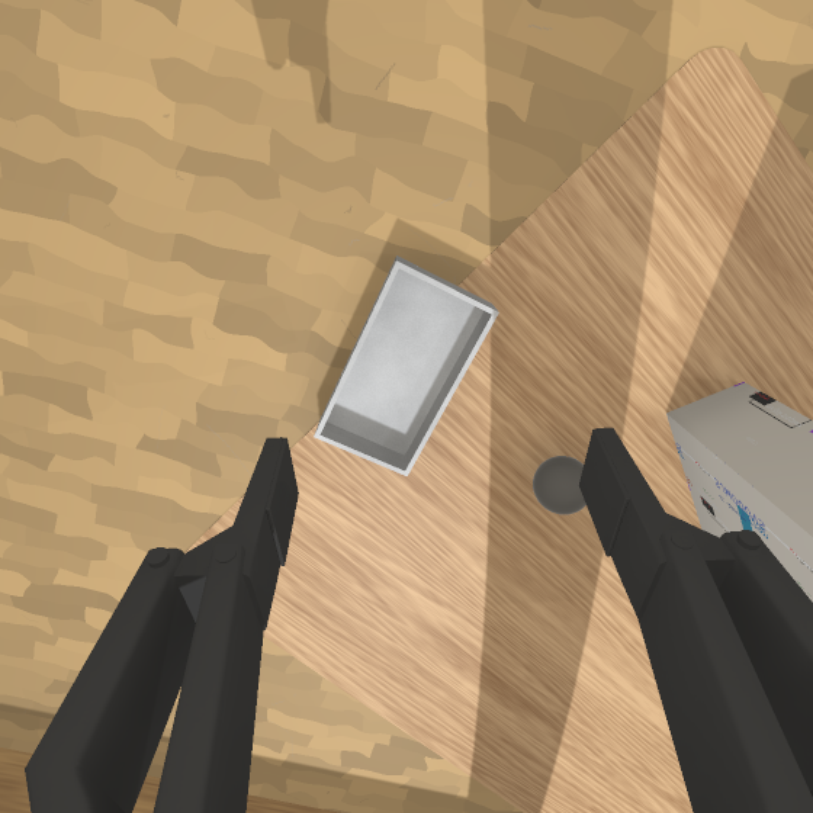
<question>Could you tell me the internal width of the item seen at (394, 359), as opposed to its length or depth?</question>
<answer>51 millimeters</answer>
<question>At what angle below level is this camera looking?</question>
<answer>68°</answer>
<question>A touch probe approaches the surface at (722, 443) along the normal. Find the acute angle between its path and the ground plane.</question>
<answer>0°</answer>
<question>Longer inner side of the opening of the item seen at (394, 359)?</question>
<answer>98 millimeters</answer>
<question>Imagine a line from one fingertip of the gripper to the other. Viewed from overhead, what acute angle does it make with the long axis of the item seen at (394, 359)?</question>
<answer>62°</answer>
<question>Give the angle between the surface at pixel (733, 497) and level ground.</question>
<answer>90°</answer>
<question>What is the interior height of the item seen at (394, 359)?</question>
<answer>19 millimeters</answer>
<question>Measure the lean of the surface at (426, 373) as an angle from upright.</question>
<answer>90°</answer>
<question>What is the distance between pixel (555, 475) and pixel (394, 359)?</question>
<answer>110 millimeters</answer>
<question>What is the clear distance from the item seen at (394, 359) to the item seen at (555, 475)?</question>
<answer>68 millimeters</answer>
